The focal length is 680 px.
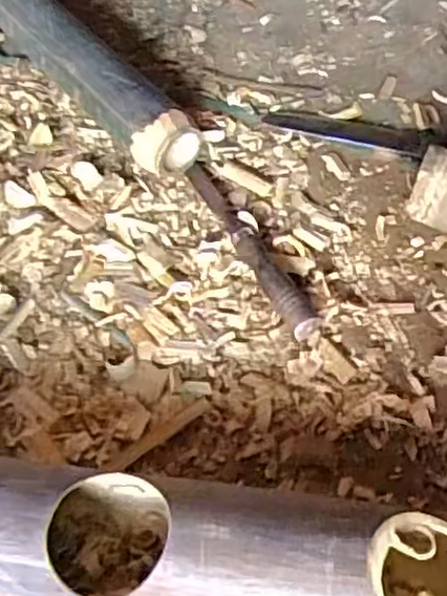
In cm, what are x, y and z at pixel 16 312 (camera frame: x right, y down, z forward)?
(-17.1, 1.0, 57.0)

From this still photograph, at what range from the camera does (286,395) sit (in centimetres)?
53.2

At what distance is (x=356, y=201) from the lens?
614mm

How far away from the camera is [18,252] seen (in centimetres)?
59.9

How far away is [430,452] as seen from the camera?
1.670ft

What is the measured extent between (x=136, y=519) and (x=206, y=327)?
15.0 cm

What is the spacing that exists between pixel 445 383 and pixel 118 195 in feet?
1.06

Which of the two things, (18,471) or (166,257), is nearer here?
(18,471)

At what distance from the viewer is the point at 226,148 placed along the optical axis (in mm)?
647

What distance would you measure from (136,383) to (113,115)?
0.797 feet

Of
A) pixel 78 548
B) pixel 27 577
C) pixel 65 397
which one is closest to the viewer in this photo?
pixel 27 577

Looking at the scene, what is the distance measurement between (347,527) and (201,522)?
0.09 metres

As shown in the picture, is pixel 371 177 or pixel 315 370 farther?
pixel 371 177

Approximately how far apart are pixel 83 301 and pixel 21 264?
0.07 m

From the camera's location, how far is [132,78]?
2.008 ft

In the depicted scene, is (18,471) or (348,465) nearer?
(18,471)

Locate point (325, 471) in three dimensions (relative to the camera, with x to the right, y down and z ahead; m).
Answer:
(0.074, 0.123, 0.510)

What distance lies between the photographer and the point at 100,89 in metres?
0.61

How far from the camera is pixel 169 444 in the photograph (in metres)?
0.52

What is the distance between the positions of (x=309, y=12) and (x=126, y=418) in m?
0.50

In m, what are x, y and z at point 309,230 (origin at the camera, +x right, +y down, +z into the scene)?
(0.076, -0.060, 0.595)

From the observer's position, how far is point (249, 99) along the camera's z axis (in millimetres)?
678

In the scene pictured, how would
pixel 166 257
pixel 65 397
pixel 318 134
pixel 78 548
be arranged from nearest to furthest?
pixel 78 548, pixel 65 397, pixel 166 257, pixel 318 134
